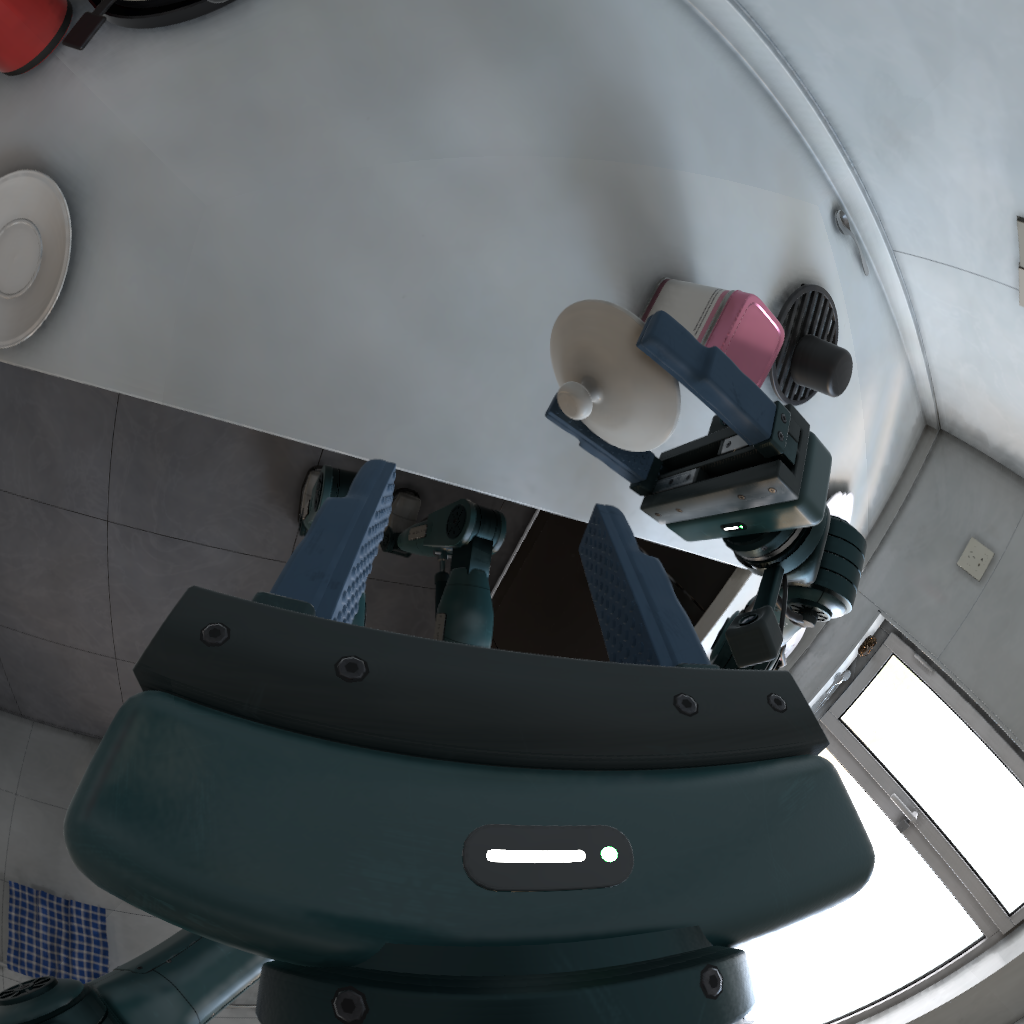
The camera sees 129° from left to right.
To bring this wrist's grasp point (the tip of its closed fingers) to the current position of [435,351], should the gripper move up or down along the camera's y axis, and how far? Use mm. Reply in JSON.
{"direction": "up", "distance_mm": 131}

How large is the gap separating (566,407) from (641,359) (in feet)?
0.143

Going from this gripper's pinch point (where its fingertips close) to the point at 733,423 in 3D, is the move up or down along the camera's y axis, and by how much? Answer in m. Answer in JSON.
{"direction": "up", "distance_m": 0.039}

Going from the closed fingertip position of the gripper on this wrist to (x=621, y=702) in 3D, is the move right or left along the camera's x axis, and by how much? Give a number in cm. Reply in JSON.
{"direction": "right", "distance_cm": 2.3}

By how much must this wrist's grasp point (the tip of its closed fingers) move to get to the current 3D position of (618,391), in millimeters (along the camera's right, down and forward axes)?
(57, -56, 53)

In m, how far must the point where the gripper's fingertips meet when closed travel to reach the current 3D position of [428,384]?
0.248

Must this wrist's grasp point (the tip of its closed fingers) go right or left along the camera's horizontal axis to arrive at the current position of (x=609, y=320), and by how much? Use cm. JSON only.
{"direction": "right", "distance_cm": 5.1}

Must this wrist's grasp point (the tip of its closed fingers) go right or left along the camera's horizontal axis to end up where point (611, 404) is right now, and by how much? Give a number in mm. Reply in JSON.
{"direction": "right", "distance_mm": 55}

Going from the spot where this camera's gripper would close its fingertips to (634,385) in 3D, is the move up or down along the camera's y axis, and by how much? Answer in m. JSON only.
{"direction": "up", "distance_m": 0.057}

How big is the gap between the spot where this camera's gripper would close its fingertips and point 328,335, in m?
0.250

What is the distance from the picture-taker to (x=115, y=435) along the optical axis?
85.6 cm

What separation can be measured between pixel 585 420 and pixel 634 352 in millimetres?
64

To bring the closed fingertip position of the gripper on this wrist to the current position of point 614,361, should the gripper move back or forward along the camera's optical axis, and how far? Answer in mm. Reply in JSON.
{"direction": "forward", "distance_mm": 44}

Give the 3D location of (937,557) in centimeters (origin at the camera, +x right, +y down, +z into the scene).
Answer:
(115.6, 12.4, 84.1)

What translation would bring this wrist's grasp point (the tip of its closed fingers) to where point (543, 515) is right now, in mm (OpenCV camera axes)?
(112, 13, 1353)

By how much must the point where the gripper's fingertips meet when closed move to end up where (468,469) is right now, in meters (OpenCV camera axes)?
(-0.034, -0.039, 0.273)

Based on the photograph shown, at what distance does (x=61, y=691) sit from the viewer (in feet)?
3.496

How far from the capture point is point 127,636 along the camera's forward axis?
1.120 meters

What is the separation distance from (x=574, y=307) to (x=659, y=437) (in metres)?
0.077

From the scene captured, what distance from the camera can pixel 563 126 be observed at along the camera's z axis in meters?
0.284
